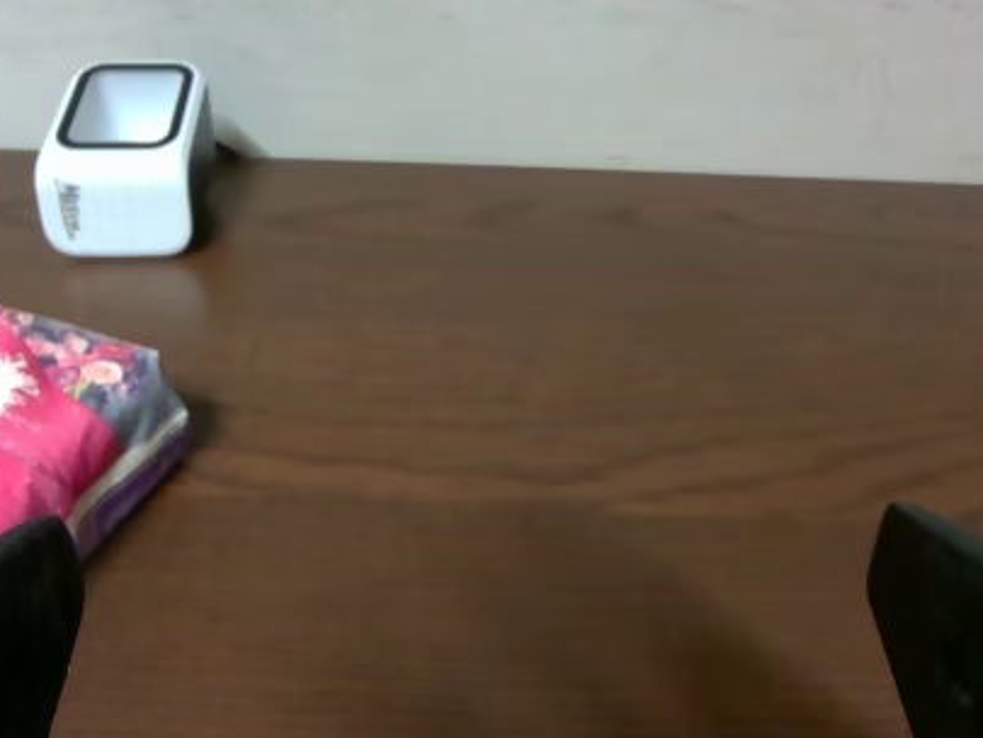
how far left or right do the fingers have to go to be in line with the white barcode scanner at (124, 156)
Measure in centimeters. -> Roughly 20 cm to the left for the white barcode scanner at (124, 156).
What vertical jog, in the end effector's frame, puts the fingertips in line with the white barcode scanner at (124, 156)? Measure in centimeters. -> For the arm to point straight at the white barcode scanner at (124, 156), its up/down shift in the gripper frame is 4 cm down.
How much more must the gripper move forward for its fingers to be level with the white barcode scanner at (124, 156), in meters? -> Approx. 0.37 m.
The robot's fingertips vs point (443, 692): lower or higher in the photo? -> In the photo, the robot's fingertips appear higher than point (443, 692).
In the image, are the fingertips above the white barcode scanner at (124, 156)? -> No.
